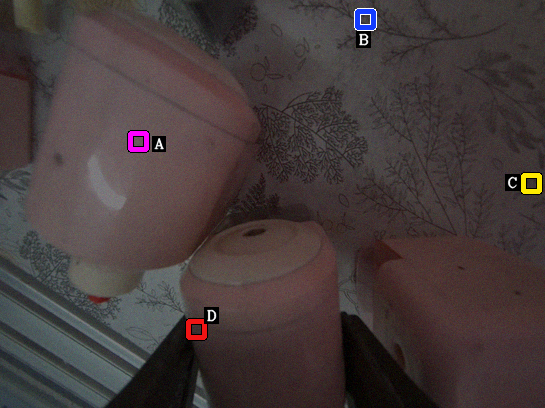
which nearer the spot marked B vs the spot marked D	spot marked D
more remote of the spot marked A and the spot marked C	spot marked C
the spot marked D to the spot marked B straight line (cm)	15.9
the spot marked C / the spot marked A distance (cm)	20.4
